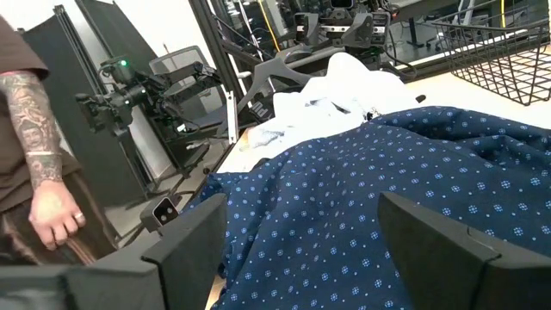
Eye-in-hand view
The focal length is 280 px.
Query: If this photo were rotated 360 degrees, which side would the navy garment at [461, 159] be on, right or left?
A. left B. right
Result: B. right
Query: Suppose the lens faces south horizontally: is the navy garment at [461, 159] more to the west or east of the image centre?
A. east B. west
Result: B. west
